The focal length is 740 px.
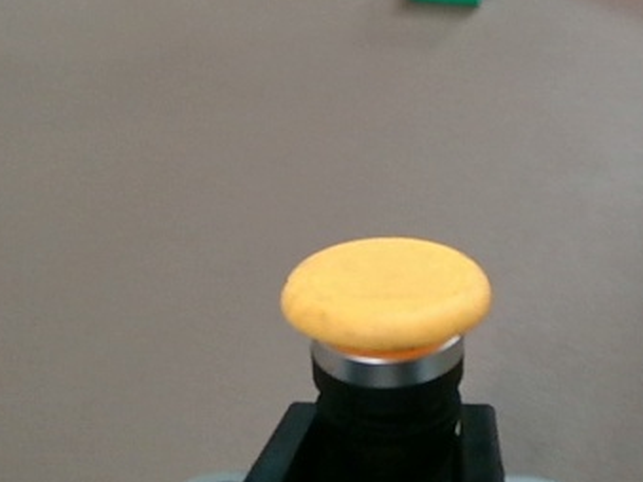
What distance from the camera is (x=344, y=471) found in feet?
0.446

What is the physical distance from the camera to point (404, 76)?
41.5cm

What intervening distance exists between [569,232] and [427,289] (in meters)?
0.220

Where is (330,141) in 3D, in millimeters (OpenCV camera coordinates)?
(5, -50, 372)

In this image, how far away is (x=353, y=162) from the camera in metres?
0.359

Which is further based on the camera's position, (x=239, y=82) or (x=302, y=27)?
(x=302, y=27)

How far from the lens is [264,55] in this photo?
42.9 cm

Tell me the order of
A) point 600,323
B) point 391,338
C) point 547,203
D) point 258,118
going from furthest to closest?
1. point 258,118
2. point 547,203
3. point 600,323
4. point 391,338

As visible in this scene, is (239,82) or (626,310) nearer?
(626,310)

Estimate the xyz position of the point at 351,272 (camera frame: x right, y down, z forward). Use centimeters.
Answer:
(0.6, 0.5, 13.3)

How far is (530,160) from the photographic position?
0.361m

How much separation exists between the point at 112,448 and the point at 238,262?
8.9 centimetres

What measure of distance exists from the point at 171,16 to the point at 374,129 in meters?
0.165

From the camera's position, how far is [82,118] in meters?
0.384

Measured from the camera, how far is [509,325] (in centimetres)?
28.7

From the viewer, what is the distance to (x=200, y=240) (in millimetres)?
323

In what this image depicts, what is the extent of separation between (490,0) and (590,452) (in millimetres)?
338

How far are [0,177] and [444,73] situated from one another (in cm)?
23.4

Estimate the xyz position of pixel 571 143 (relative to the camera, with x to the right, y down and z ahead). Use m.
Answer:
(0.131, -0.051, 0.371)

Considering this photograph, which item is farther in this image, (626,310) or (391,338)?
(626,310)

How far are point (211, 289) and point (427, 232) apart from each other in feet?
0.313

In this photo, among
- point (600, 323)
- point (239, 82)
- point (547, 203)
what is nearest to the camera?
point (600, 323)

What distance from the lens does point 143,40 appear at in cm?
44.0
